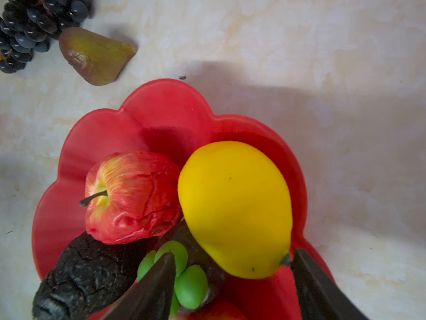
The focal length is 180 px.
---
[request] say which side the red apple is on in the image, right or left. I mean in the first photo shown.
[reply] Left
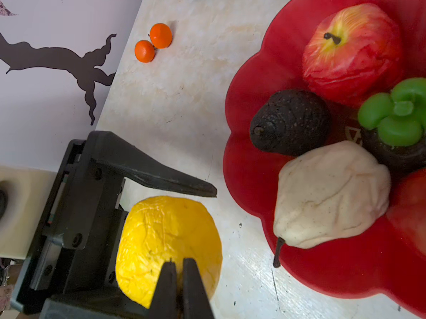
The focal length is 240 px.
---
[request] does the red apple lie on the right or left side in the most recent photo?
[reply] Right
